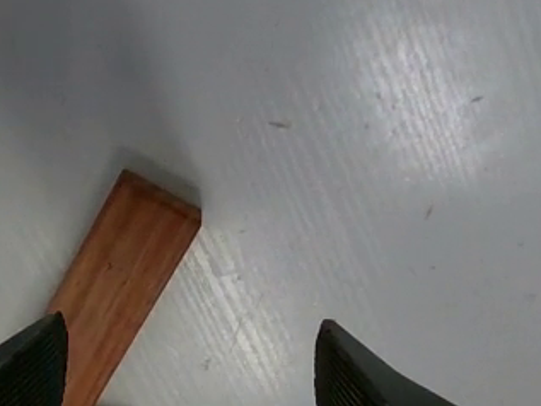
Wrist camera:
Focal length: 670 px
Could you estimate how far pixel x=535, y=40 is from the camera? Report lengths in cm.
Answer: Looks like 21.4 cm.
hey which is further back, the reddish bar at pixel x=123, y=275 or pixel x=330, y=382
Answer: The reddish bar at pixel x=123, y=275, it's more distant.
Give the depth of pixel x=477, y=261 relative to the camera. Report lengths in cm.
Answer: Roughly 23.3 cm from the viewpoint.
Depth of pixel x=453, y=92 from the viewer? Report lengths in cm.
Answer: Roughly 21.6 cm from the viewpoint.
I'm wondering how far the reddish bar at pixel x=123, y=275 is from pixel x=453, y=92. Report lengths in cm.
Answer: Roughly 11.8 cm.
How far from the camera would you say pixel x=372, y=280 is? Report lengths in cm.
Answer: The camera is 23.2 cm from pixel x=372, y=280.
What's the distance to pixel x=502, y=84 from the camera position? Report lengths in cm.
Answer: I'd say 21.7 cm.
